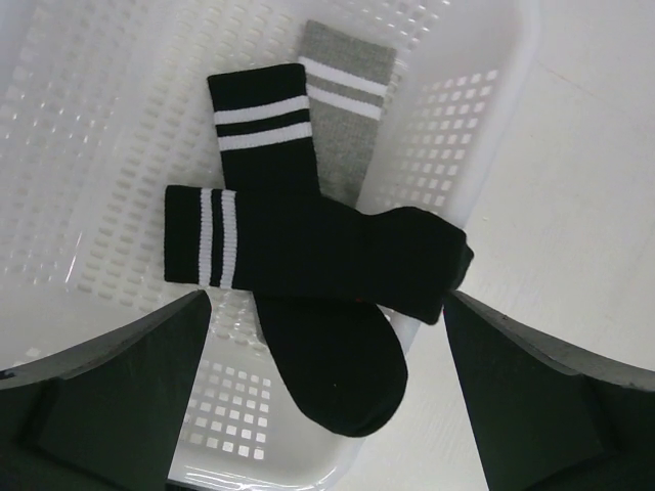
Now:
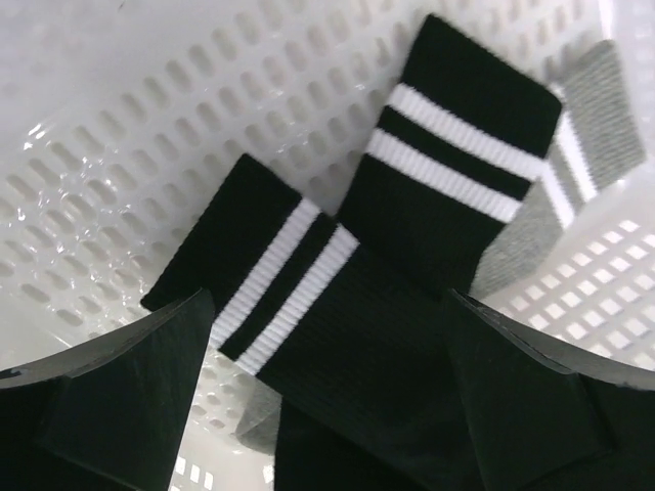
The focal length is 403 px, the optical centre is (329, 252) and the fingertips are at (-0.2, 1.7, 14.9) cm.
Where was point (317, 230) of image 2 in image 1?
[215, 198]
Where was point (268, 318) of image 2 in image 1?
[221, 254]
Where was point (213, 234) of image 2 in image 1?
[175, 229]
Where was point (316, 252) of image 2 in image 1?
[220, 208]
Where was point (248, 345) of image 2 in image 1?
[220, 275]
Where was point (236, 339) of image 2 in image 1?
[214, 274]
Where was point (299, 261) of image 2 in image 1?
[216, 217]
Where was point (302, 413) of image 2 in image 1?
[269, 297]
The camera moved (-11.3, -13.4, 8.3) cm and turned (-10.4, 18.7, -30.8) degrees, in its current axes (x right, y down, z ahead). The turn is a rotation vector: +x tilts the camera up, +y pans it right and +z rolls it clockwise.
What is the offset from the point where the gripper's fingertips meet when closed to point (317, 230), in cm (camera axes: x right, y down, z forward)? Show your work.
Same point in image 1: (215, 198)
Lens distortion: small
Corrected for the turn = (215, 198) rotated by (10.4, -18.7, 30.8) degrees = (126, 7)
Parallax in y = 7 − 230 = -223 px
Pixels from centre = 7 − 252 = -245 px
Depth = (focal length × move down − pixels from centre × move ahead) ÷ parallax = (403 × (-13.4) − (-245) × 8.3) ÷ (-223) = (-5400.2 − (-2033.5)) ÷ (-223) = -3366.7 ÷ (-223) = 15.1 cm
Right of the camera = (x − centre x) × depth ÷ focal length = (317 − 329) × 15.1 ÷ 403 = -0.4 cm
Down from the camera = (y − centre y) × depth ÷ focal length = (230 − 252) × 15.1 ÷ 403 = -0.8 cm
From the fingertips = (right, down, depth) − fingertips = (-0.4, -0.8, 15.1) − (-0.2, 1.7, 14.9) = (-0.2, -2.5, 0.2) cm
Between the fingers? no
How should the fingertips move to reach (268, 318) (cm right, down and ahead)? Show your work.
Same point in image 1: (221, 254)
Lens distortion: small
Corrected for the turn = (221, 254) rotated by (10.4, -18.7, 30.8) degrees = (100, 72)
Parallax in y = 72 − 318 = -246 px
Pixels from centre = 72 − 252 = -180 px
Depth = (focal length × move down − pixels from centre × move ahead) ÷ parallax = (403 × (-13.4) − (-180) × 8.3) ÷ (-246) = (-5400.2 − (-1494)) ÷ (-246) = -3906.2 ÷ (-246) = 15.9 cm
Right of the camera = (x − centre x) × depth ÷ focal length = (268 − 329) × 15.9 ÷ 403 = -2.4 cm
Down from the camera = (y − centre y) × depth ÷ focal length = (318 − 252) × 15.9 ÷ 403 = 2.6 cm
From the fingertips = (right, down, depth) − fingertips = (-2.4, 2.6, 15.9) − (-0.2, 1.7, 14.9) = (-2.2, 0.9, 1.0) cm
Between the fingers? maybe
